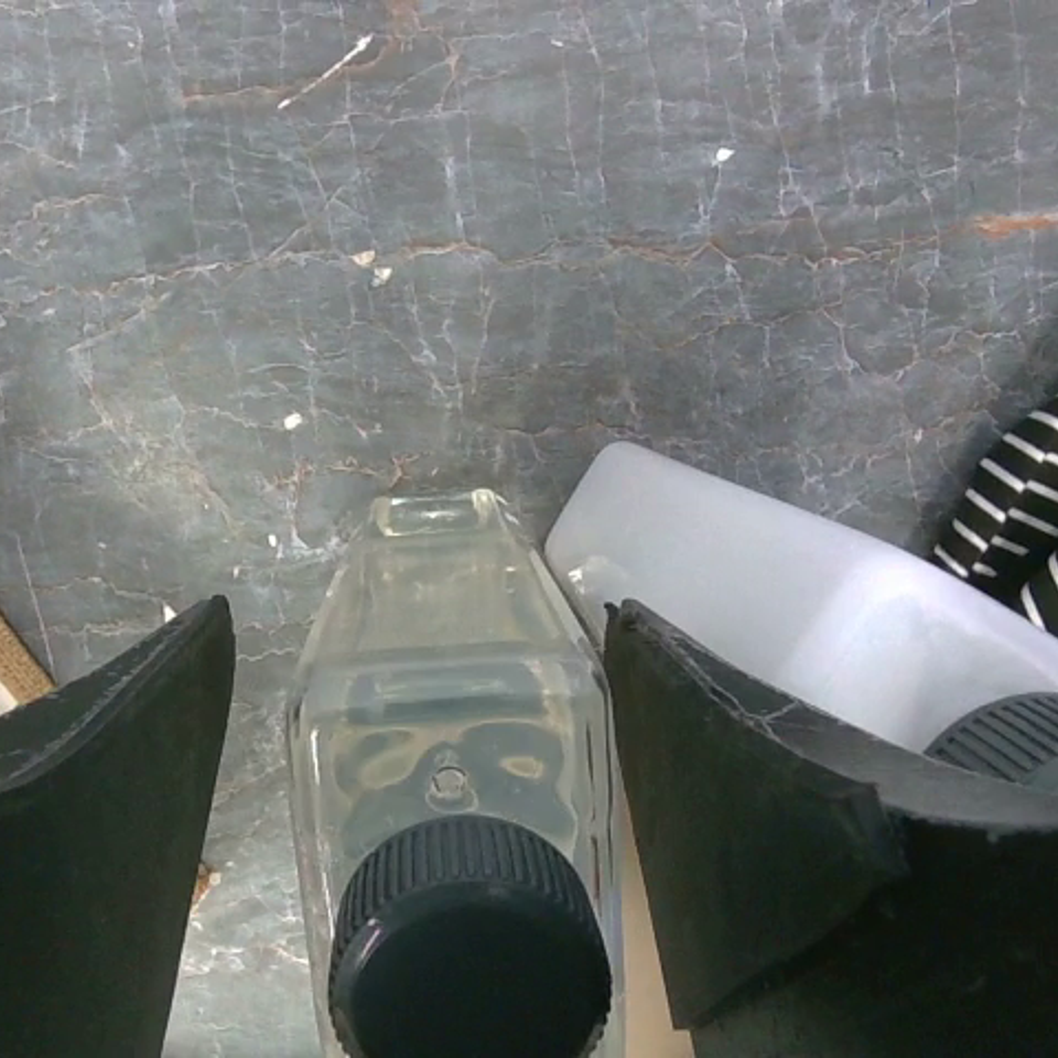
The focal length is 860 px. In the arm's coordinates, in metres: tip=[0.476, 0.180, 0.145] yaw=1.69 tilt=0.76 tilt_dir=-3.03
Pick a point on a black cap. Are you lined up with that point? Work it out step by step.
Black cap: pixel (468, 946)
Going straight down, the gripper lands at: (416, 533)
Gap right in the image ≈ 0.006 m
Gap up in the image ≈ -0.020 m
Image right, in the arm's axes = (cos(yaw), sin(yaw)) = (cos(1.69), sin(1.69)) = (-0.119, 0.993)
Image up, in the arm's axes = (-sin(yaw), cos(yaw)) = (-0.993, -0.119)
Move = gap right · image right + gap up · image up = 0.006 · (-0.119, 0.993) + (-0.020) · (-0.993, -0.119) = (0.019, 0.008) m
New position = tip + move = (0.476, 0.180) + (0.019, 0.008) = (0.495, 0.188) m
Length of the move = √(0.019² + 0.008²) = 0.021 m
Lined up (within 0.02 m)? 0.021 ≥ 0.02, so no
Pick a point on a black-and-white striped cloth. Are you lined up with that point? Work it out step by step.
Black-and-white striped cloth: pixel (1037, 534)
Going straight down, the gripper lands at: (416, 533)
Gap right in the image ≈ 0.184 m
Gap up in the image ≈ 0.003 m
Image right, in the arm's axes = (cos(yaw), sin(yaw)) = (cos(1.69), sin(1.69)) = (-0.119, 0.993)
Image up, in the arm's axes = (-sin(yaw), cos(yaw)) = (-0.993, -0.119)
Move = gap right · image right + gap up · image up = 0.184 · (-0.119, 0.993) + 0.003 · (-0.993, -0.119) = (-0.025, 0.182) m
New position = tip + move = (0.476, 0.180) + (-0.025, 0.182) = (0.451, 0.362) m
Length of the move = √((-0.025)² + 0.182²) = 0.184 m
Lined up (within 0.02 m)? 0.184 ≥ 0.02, so no
